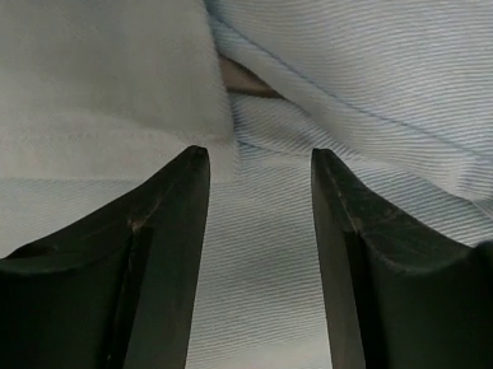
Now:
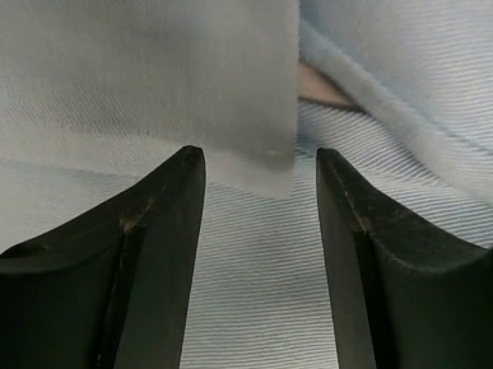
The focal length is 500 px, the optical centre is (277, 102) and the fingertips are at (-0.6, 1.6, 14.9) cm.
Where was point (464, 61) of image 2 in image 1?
[356, 40]
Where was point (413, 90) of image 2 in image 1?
[315, 72]
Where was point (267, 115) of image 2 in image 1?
[202, 108]
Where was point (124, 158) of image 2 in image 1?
[78, 162]
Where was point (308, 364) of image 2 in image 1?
[270, 342]
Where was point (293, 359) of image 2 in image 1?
[255, 338]
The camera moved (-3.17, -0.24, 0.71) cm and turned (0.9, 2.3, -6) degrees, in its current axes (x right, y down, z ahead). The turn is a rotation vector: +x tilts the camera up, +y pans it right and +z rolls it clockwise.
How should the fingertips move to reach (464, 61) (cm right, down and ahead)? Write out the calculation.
Same point in image 1: (356, 40)
Lens distortion: small
Corrected for the turn = (356, 40) rotated by (-0.9, -2.3, 6) degrees = (341, 56)
Disparity in x = 341 - 464 = -123 px
Pixels from centre = 341 - 277 = 64 px
Depth = (focal length * move right - pixels from centre * move ahead) / disparity = (500 * (-3.17) - 64 * 0.71) / (-123) = (-1585 - 45.44) / (-123) = -1630.44 / (-123) = 13.3 cm
Right of the camera = (x - centre x) * depth / focal length = (464 - 277) * 13.3 / 500 = 5.0 cm
Down from the camera = (y - centre y) * depth / focal length = (61 - 102) * 13.3 / 500 = -1.1 cm
From the fingertips = (right, down, depth) - fingertips = (5.0, -1.1, 13.3) - (-0.6, 1.6, 14.9) = (5.6, -2.7, -1.6) cm
Would the fingertips close on that exact spot? no
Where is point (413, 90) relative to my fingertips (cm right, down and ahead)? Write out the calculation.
Same point in image 1: (315, 72)
Lens distortion: small
Corrected for the turn = (315, 72) rotated by (-0.9, -2.3, 6) degrees = (297, 83)
Disparity in x = 297 - 413 = -116 px
Pixels from centre = 297 - 277 = 20 px
Depth = (focal length * move right - pixels from centre * move ahead) / disparity = (500 * (-3.17) - 20 * 0.71) / (-116) = (-1585 - 14.2) / (-116) = -1599.2 / (-116) = 13.8 cm
Right of the camera = (x - centre x) * depth / focal length = (413 - 277) * 13.8 / 500 = 3.8 cm
Down from the camera = (y - centre y) * depth / focal length = (90 - 102) * 13.8 / 500 = -0.3 cm
From the fingertips = (right, down, depth) - fingertips = (3.8, -0.3, 13.8) - (-0.6, 1.6, 14.9) = (4.4, -1.9, -1.1) cm
Would the fingertips close on that exact spot? no
